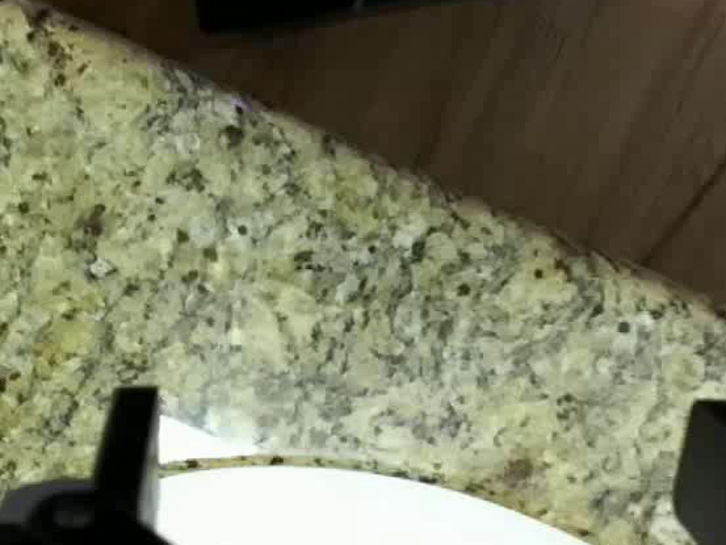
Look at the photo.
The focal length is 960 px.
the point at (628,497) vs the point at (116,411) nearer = the point at (116,411)
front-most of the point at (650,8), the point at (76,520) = the point at (76,520)
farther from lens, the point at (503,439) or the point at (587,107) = the point at (587,107)
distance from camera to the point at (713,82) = 1221 millimetres
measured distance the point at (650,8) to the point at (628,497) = 976 millimetres
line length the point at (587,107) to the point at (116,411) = 1149 millimetres
